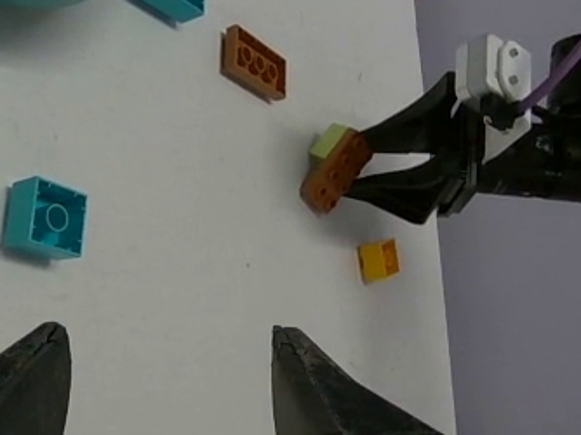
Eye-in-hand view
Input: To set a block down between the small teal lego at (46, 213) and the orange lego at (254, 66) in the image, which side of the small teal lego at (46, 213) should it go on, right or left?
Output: Right.
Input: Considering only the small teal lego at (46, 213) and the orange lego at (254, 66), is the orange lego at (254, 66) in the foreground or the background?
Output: The background.
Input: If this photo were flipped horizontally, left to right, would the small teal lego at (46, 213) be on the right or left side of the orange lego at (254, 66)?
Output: Right.
